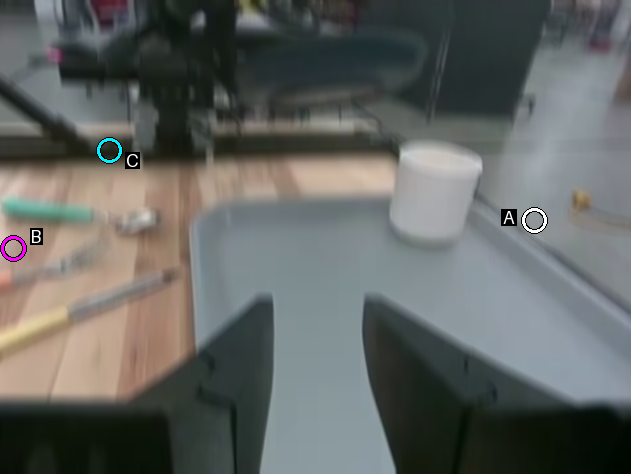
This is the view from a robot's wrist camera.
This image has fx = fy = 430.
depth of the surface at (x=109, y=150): 62.2 centimetres.
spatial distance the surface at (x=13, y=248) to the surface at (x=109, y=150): 25.4 centimetres.
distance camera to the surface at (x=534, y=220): 259.0 centimetres.
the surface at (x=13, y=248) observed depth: 41.2 centimetres.
